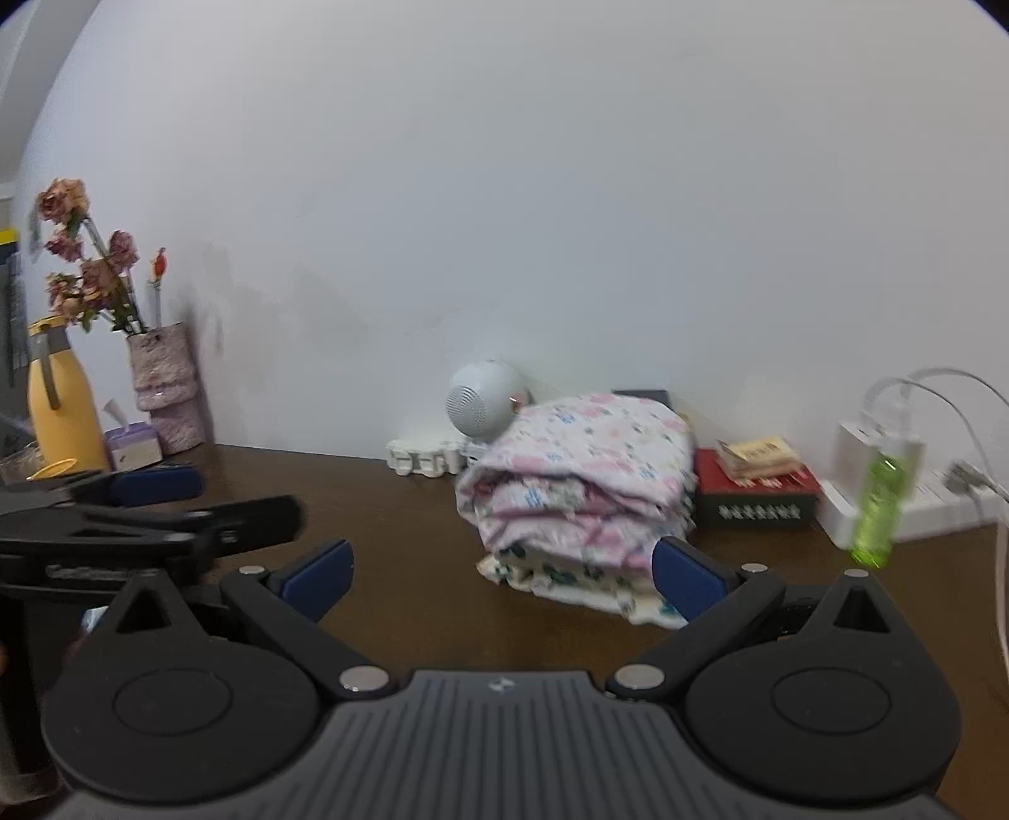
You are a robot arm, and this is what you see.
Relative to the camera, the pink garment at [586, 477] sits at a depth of 25.8 centimetres.
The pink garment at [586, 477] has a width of 12.4 centimetres.
